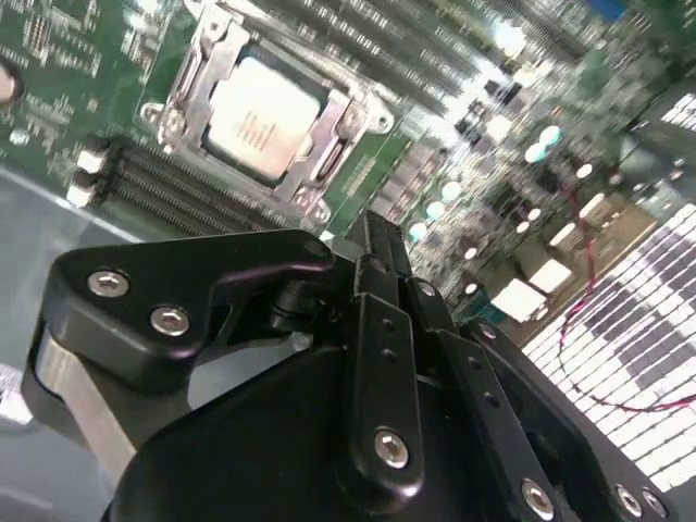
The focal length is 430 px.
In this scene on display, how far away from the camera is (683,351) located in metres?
0.249

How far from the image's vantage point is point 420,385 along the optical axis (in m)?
0.091

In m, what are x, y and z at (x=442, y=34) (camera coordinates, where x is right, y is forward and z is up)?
(0.041, 0.182, 0.096)

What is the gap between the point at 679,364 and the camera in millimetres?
261

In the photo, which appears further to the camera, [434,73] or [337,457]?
[434,73]

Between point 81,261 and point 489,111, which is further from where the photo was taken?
point 489,111

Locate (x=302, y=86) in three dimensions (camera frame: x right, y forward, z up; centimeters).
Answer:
(-1.9, 19.0, 7.6)

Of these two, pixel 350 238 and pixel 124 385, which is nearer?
pixel 124 385

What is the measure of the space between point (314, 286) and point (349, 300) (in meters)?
0.011

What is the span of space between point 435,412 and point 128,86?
0.200 metres

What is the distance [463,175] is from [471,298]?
2.95 inches

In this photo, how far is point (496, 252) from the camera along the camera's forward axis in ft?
0.768

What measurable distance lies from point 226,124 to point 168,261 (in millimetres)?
135

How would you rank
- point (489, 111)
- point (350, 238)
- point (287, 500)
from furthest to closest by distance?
1. point (489, 111)
2. point (350, 238)
3. point (287, 500)

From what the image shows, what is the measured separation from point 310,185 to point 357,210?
0.028 metres

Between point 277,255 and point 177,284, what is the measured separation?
0.028m

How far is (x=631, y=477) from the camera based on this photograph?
0.083 meters

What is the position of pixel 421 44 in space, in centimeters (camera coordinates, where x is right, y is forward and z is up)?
(3.2, 18.4, 9.2)

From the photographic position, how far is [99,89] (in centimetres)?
20.1

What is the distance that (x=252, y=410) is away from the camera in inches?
2.62

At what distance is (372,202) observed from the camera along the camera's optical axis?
0.714 ft

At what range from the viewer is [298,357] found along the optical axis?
8.2cm

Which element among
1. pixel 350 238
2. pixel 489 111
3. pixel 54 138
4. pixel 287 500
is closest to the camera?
pixel 287 500
